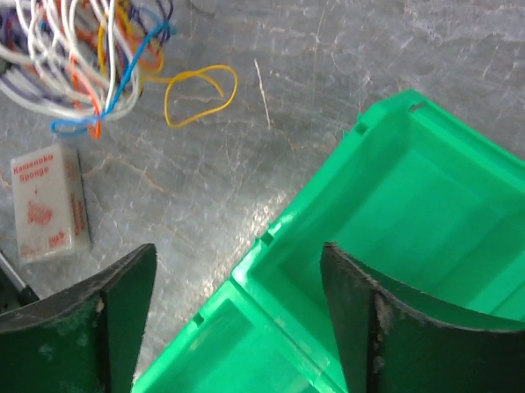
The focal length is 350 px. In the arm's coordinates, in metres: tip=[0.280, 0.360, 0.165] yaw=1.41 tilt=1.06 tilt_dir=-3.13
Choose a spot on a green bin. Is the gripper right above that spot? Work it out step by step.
Green bin: at (419, 220)
Spot straight below the gripper: (278, 257)
Error right in the image ~ 0.099 m
Error up in the image ~ 0.026 m
Image right, in the arm's axes = (cos(yaw), sin(yaw)) = (cos(1.41), sin(1.41)) = (0.160, 0.987)
Image up, in the arm's axes = (-sin(yaw), cos(yaw)) = (-0.987, 0.160)
Move = error right * image right + error up * image up = 0.099 * (0.160, 0.987) + 0.026 * (-0.987, 0.160) = (-0.010, 0.102) m
New position = tip + move = (0.280, 0.360) + (-0.010, 0.102) = (0.270, 0.462) m
Length of the move = sqrt((-0.010)**2 + 0.102**2) = 0.102 m
Lined up (within 0.02 m)? 0.102 >= 0.02, so no
